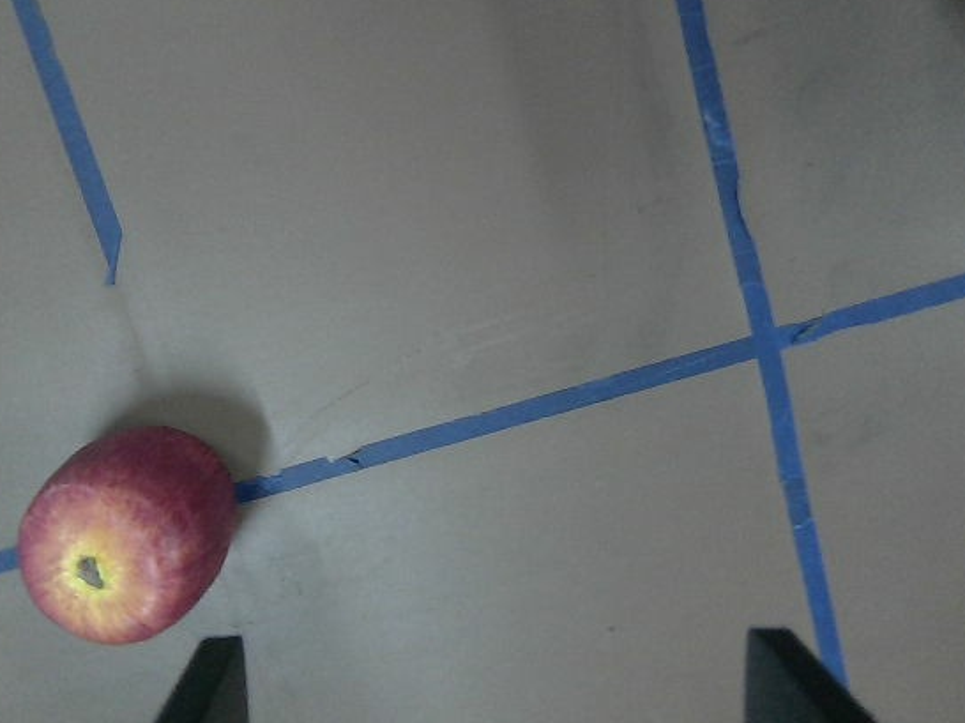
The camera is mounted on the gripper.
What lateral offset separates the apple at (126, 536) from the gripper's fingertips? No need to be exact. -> 0.12 m to the left.
